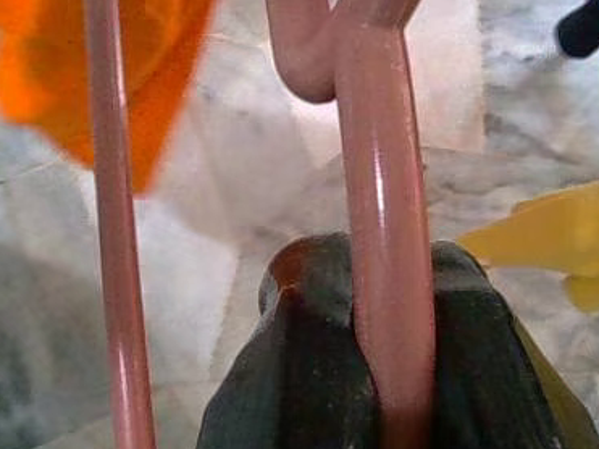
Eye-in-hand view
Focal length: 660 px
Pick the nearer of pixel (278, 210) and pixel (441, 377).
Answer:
Pixel (441, 377) sits closer.
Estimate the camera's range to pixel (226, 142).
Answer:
The depth is 792 mm.
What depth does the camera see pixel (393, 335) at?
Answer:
It's roughly 64 mm from the lens.
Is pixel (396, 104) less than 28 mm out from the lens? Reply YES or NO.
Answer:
NO.
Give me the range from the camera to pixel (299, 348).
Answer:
Around 64 mm.
